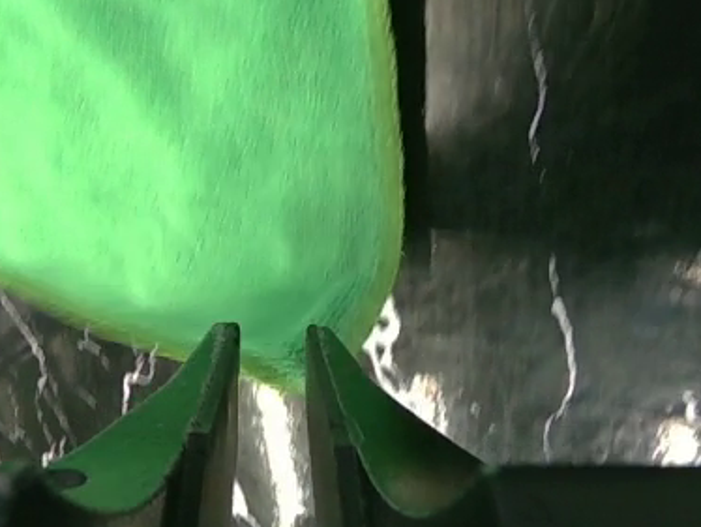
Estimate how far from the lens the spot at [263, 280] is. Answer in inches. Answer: Close to 7.2 in.
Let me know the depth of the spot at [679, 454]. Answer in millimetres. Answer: Roughly 165 mm.
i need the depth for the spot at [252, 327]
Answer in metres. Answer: It's about 0.189 m away.
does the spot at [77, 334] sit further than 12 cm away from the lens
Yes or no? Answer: yes
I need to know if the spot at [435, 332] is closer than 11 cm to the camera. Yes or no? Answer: no
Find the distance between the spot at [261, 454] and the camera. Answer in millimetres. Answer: About 231 mm from the camera.
